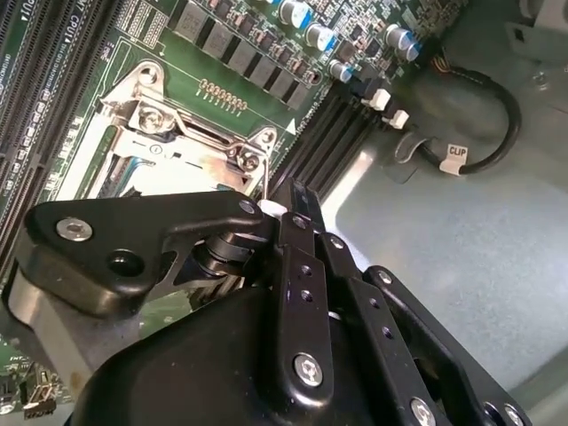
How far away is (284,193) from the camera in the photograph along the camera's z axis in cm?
14.8

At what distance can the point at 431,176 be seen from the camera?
0.173 metres

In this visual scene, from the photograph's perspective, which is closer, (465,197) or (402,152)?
(465,197)

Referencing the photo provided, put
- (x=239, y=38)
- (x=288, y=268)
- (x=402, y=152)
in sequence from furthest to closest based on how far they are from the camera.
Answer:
(x=402, y=152) > (x=239, y=38) > (x=288, y=268)

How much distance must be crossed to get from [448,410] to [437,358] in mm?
14

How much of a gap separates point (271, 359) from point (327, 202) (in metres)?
0.149

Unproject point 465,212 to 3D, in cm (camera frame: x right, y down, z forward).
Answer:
(8.3, 0.0, 16.0)

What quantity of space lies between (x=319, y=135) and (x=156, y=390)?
13.4 cm

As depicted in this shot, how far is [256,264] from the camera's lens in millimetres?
111

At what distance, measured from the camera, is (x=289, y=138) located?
0.164 meters

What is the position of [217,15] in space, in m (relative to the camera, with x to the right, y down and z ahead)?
(-0.022, -0.065, 0.115)

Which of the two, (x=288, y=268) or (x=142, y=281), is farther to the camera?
(x=288, y=268)

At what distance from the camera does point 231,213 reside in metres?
0.103

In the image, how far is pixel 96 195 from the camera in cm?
12.8

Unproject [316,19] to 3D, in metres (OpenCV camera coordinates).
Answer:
(0.013, -0.074, 0.134)

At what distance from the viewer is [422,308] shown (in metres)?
0.108

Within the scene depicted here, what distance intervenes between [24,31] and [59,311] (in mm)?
77

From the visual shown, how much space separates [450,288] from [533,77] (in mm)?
96

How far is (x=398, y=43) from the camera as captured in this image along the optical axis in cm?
15.2

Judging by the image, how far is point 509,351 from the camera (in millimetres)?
137

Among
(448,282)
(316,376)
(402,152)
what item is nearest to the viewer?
(316,376)

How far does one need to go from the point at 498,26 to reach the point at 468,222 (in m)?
0.090
